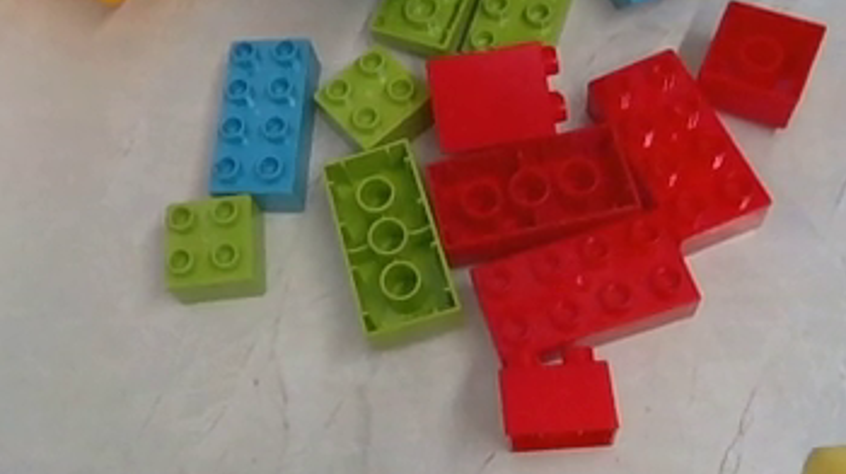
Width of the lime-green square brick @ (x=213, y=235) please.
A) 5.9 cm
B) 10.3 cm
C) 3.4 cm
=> C)
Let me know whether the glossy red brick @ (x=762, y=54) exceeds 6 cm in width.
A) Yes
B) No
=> B)
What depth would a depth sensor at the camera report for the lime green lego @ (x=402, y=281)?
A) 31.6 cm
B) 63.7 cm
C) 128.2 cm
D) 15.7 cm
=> A)
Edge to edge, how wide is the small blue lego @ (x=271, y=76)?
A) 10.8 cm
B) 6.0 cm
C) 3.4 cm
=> C)
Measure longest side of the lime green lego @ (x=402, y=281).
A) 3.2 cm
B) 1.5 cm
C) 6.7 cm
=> C)
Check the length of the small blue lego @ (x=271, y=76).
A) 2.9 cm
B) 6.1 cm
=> B)
